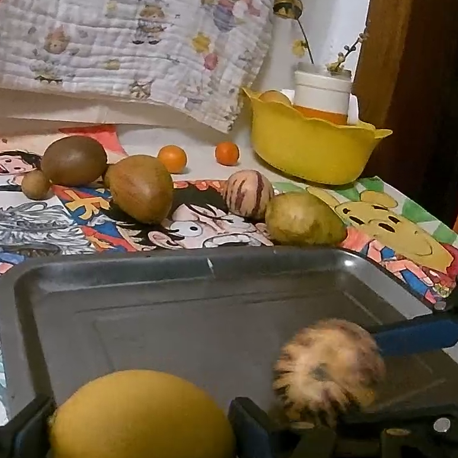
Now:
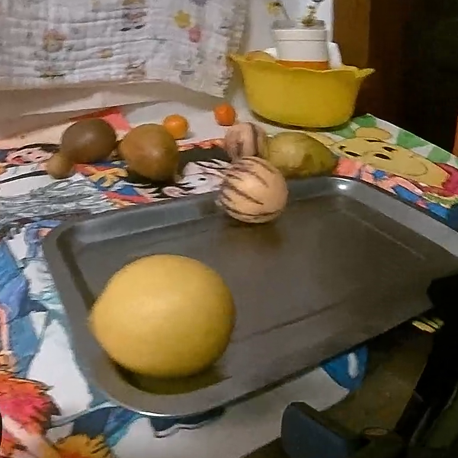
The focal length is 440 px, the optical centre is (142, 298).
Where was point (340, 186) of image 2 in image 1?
[346, 262]
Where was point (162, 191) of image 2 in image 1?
[146, 235]
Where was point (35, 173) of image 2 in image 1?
[9, 187]
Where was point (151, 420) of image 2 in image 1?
out of view
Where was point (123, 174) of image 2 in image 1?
[106, 206]
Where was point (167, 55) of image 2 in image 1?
[177, 79]
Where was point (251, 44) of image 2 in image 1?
[267, 81]
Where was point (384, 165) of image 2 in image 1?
[389, 240]
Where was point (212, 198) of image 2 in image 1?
[203, 257]
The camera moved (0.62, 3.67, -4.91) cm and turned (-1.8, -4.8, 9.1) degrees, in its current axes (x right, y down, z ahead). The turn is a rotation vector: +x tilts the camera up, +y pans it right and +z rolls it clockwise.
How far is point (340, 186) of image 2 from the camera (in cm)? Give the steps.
Match in image 1: (346, 262)
Lens distortion: too large to triangulate
Depth by eye ≈ 39.3 cm
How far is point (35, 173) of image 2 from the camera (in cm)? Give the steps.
Match in image 1: (9, 187)
Lens distortion: too large to triangulate
Depth by eye ≈ 47.4 cm
